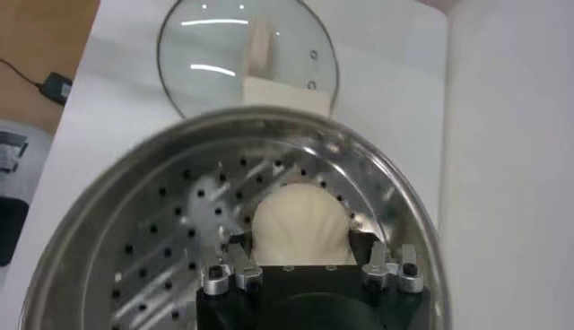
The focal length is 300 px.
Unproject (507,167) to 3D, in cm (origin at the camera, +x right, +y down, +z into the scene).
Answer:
(32.0, -0.5, 42.9)

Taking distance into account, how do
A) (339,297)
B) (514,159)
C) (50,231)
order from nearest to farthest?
(339,297) < (50,231) < (514,159)

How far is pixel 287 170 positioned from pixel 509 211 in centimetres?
34.0

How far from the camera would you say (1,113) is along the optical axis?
967mm

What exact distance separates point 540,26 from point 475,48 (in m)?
0.105

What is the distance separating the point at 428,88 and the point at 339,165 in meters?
0.375

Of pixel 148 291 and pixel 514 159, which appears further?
pixel 514 159

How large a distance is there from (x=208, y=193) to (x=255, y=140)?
0.065 meters

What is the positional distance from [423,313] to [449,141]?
1.563 feet

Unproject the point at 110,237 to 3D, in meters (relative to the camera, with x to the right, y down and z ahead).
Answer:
(-0.143, 0.053, 0.235)

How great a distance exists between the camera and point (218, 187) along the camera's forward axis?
10.83 inches

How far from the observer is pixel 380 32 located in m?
0.542

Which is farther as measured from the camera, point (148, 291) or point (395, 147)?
point (395, 147)

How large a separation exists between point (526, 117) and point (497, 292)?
9.87 inches

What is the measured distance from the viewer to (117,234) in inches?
9.44

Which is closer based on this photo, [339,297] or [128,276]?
[339,297]

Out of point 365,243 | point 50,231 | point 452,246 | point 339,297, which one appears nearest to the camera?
point 339,297

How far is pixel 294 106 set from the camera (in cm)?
26.1

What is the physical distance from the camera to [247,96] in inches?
10.46

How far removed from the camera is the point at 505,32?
19.14 inches

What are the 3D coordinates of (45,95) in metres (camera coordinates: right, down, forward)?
(-0.849, -0.261, 1.017)

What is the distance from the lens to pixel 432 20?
1.908 ft

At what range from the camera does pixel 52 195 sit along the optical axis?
1.214 ft
